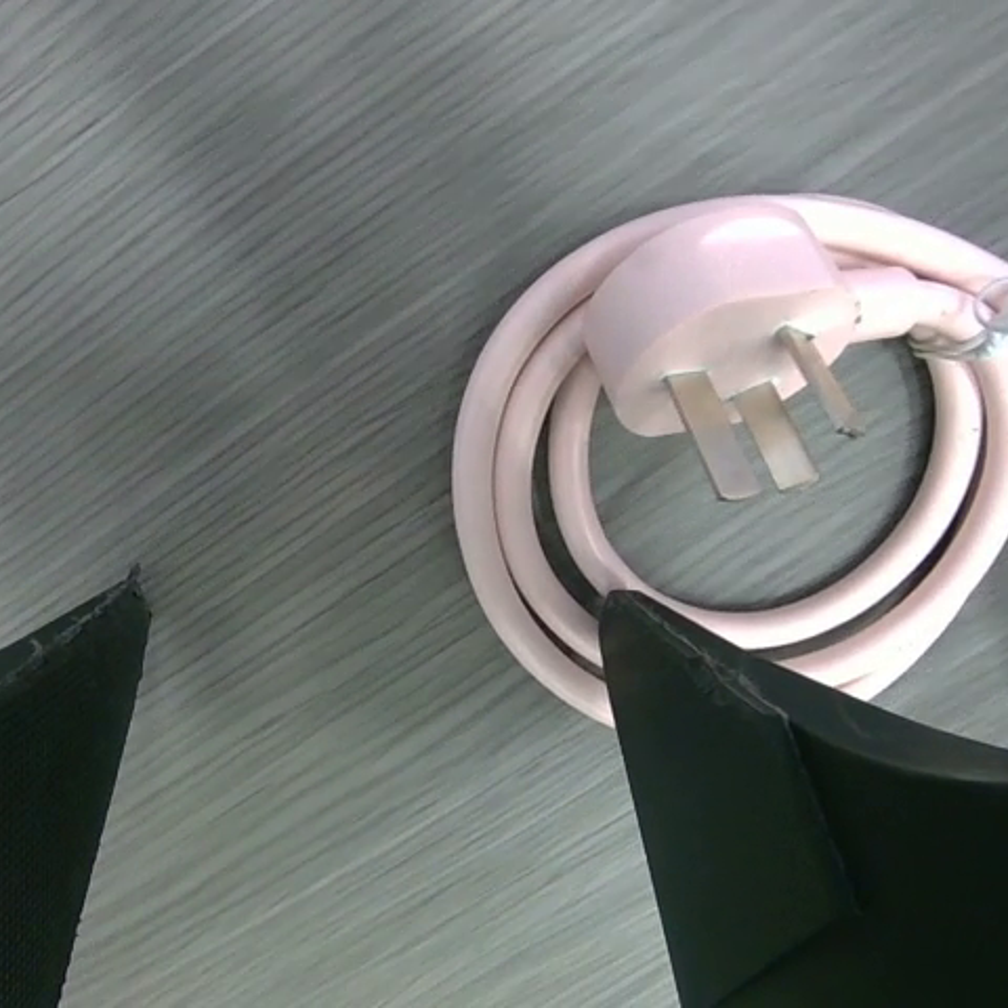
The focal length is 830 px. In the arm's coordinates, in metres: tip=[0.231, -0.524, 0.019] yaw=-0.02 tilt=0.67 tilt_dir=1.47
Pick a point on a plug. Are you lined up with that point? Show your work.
Plug: pixel (700, 305)
Spot straight below the gripper: (377, 601)
Offset right in the picture ~ 0.042 m
Offset up in the picture ~ 0.053 m
Picture right, in the arm's axes = (cos(yaw), sin(yaw)) = (cos(-0.02), sin(-0.02)) = (1.000, -0.020)
Picture up, in the arm's axes = (-sin(yaw), cos(yaw)) = (0.020, 1.000)
Move = offset right * picture right + offset up * picture up = 0.042 * (1.000, -0.020) + 0.053 * (0.020, 1.000) = (0.043, 0.052) m
Goal = tip + move = (0.231, -0.524) + (0.043, 0.052) = (0.274, -0.472) m
Length of the move = sqrt(0.043**2 + 0.052**2) = 0.067 m
Lined up (within 0.02 m)? 0.067 >= 0.02, so no
